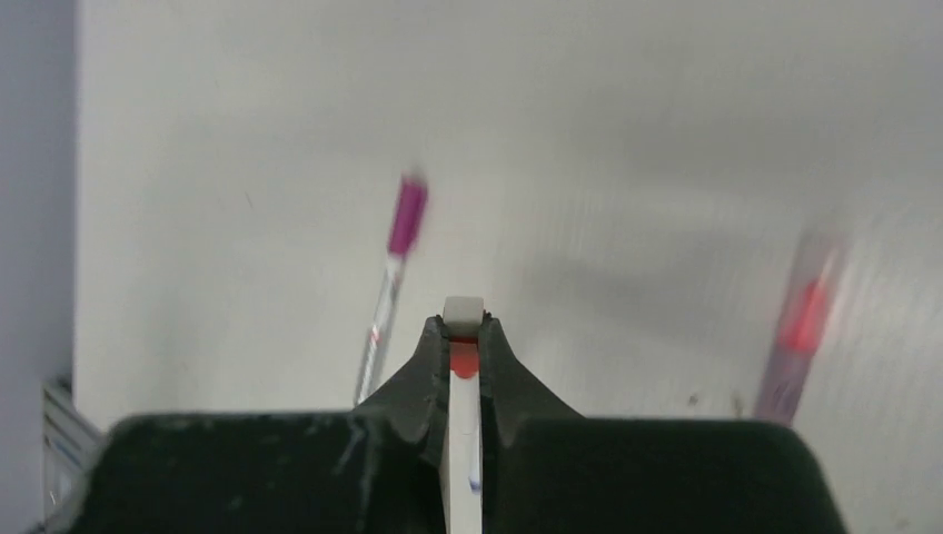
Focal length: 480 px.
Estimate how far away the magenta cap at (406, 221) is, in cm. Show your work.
True size: about 4.4 cm
Edge pixels: (399, 255), (417, 175)
Size in the image = sqrt((417 - 399)^2 + (255 - 175)^2) = 82 px
Depth = focal length * true size / size in the image = 480 * 4.4 / 82 = 25.8 cm
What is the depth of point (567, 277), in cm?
21.4
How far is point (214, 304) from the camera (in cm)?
36.1
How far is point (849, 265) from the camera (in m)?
0.162
